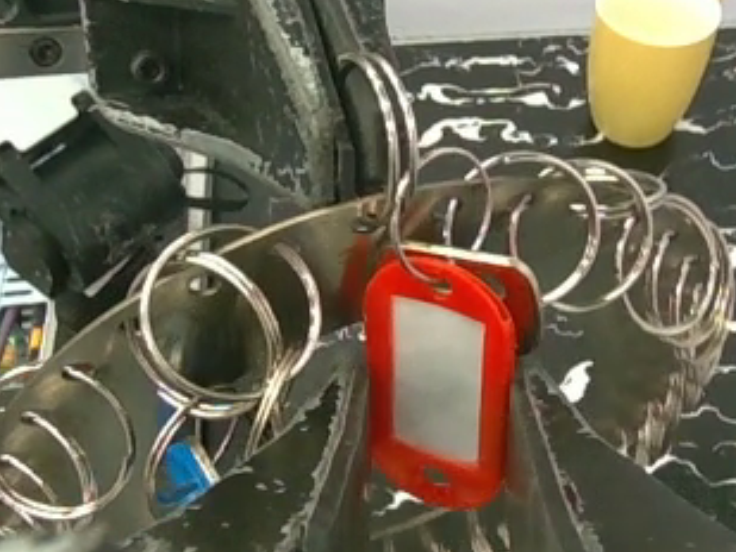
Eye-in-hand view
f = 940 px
Would you advise leaving a bigger empty area for the red key at (439, 339) than for the yellow mug on a desk?
A. yes B. no
B. no
After a vertical flip of this frame, where would the yellow mug appear: left or right?
A. left B. right
B. right
If the yellow mug slid sideways at a constant speed, which way, left or right, would get it out of the photo later?
A. left B. right
A. left
Subtracting the camera distance of the red key at (439, 339) from that of the yellow mug, is the result positive or negative?
A. positive B. negative
A. positive
If a gripper can open just wide enough to grasp the red key at (439, 339), can it open wide enough to grasp the yellow mug?
A. yes B. no
B. no
If the image were displayed upside down on a monitor, which of the yellow mug or the red key at (439, 339) would a viewer see further down the screen?
A. the red key B. the yellow mug
B. the yellow mug
